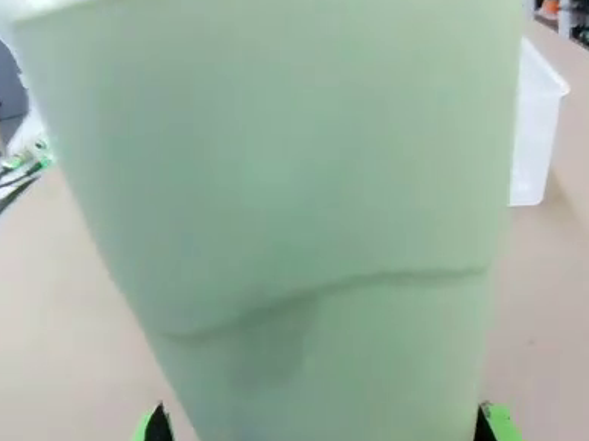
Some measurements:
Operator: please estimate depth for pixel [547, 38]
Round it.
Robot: 64 cm
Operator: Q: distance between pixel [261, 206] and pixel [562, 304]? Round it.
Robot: 20 cm
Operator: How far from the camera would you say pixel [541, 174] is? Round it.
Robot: 29 cm
